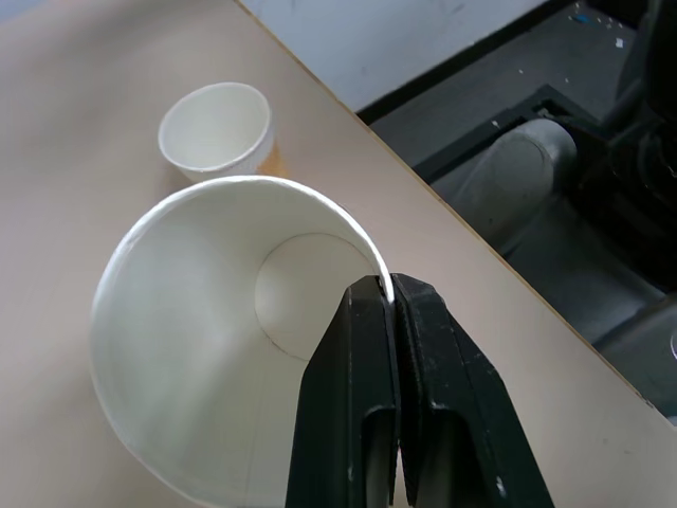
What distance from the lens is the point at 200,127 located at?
0.920 feet

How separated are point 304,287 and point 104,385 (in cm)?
7.6

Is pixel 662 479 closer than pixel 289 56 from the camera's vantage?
Yes

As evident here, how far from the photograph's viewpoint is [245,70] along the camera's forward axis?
15.40 inches

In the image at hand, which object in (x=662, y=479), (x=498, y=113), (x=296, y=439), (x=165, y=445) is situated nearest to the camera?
(x=296, y=439)

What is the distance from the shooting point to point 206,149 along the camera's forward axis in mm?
282

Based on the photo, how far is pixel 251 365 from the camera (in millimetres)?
151

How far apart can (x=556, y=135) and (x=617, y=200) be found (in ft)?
0.297

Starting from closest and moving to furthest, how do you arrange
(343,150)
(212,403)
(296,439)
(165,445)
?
(296,439) → (165,445) → (212,403) → (343,150)

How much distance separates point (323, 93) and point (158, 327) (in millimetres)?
298

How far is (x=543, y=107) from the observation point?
113.3 cm

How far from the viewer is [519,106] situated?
1156 millimetres

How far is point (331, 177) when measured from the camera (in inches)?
12.95

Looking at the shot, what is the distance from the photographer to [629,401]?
0.793ft

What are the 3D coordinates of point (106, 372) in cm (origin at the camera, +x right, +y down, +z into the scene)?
(-5.7, 2.8, 9.9)

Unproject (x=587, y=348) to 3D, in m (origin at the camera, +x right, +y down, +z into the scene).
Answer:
(0.152, 0.057, 0.256)

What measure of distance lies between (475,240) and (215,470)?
23.6 centimetres

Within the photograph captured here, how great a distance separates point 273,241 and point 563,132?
41.6 centimetres

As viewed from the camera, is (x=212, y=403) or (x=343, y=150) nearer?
(x=212, y=403)

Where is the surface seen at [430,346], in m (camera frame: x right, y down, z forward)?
(0.014, 0.015, 0.068)

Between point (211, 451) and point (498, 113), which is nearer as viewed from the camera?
point (211, 451)

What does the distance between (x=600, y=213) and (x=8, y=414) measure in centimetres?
55.6

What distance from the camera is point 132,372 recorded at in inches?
4.22
